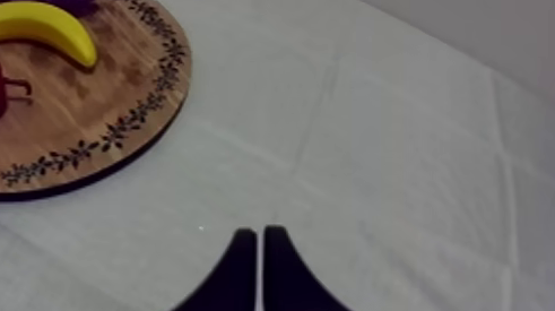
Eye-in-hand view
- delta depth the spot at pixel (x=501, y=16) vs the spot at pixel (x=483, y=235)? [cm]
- About 18.8 centimeters.
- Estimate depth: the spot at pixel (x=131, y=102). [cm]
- About 34.0 centimeters.
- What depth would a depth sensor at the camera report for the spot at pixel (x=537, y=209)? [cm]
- About 40.8 centimeters.
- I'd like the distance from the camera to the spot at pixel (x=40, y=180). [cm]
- About 26.7 centimeters.
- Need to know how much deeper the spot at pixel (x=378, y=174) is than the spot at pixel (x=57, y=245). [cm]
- About 12.3 centimeters.
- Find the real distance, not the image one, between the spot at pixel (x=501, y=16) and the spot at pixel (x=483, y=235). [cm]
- About 35.6 centimeters.
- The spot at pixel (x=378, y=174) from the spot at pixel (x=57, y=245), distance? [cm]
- About 26.2 centimeters.
